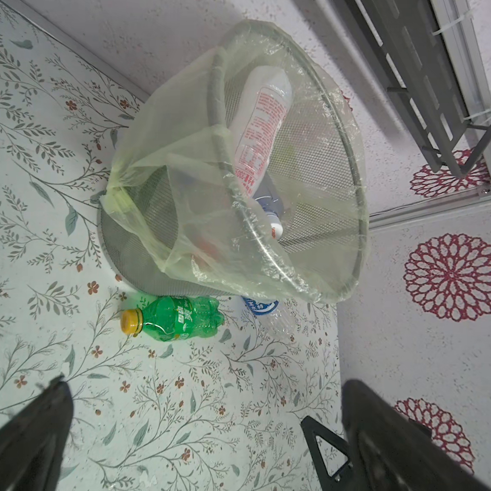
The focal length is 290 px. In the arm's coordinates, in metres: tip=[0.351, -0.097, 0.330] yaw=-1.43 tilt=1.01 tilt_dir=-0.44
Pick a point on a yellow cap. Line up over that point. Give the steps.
Yellow cap: at (131, 316)
Where the gripper would land: (29, 352)
Offset right in the picture ≈ 0.101 m
Offset up in the picture ≈ 0.039 m
Picture right, in the arm's axes = (cos(yaw), sin(yaw)) = (cos(-1.43), sin(-1.43)) = (0.140, -0.990)
Picture up, in the arm's axes = (-sin(yaw), cos(yaw)) = (0.990, 0.140)
Move = offset right · picture right + offset up · picture up = 0.101 · (0.140, -0.990) + 0.039 · (0.990, 0.140) = (0.053, -0.095) m
Target = tip + move = (0.351, -0.097) + (0.053, -0.095) = (0.404, -0.192) m
Length of the move = √(0.053² + (-0.095)²) = 0.109 m
Lined up already (within 0.02 m)? 0.109 ≥ 0.02, so no
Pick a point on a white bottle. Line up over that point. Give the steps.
White bottle: at (267, 96)
Where the gripper would land: (29, 352)
Offset right in the picture ≈ 0.139 m
Offset up in the picture ≈ 0.248 m
Picture right, in the arm's axes = (cos(yaw), sin(yaw)) = (cos(-1.43), sin(-1.43)) = (0.140, -0.990)
Picture up, in the arm's axes = (-sin(yaw), cos(yaw)) = (0.990, 0.140)
Move = offset right · picture right + offset up · picture up = 0.139 · (0.140, -0.990) + 0.248 · (0.990, 0.140) = (0.265, -0.103) m
Target = tip + move = (0.351, -0.097) + (0.265, -0.103) = (0.616, -0.200) m
Length of the move = √(0.265² + (-0.103)²) = 0.284 m
Lined up already (within 0.02 m)? 0.284 ≥ 0.02, so no
